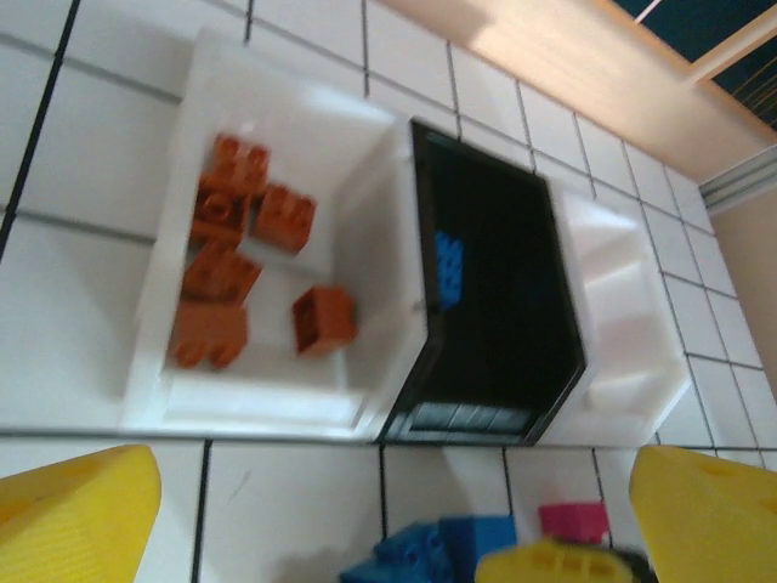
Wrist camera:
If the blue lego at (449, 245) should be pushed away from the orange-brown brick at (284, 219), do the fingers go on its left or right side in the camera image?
left
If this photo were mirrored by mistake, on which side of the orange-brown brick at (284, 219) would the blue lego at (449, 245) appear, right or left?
left
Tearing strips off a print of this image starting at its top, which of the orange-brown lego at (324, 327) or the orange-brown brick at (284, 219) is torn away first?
the orange-brown brick
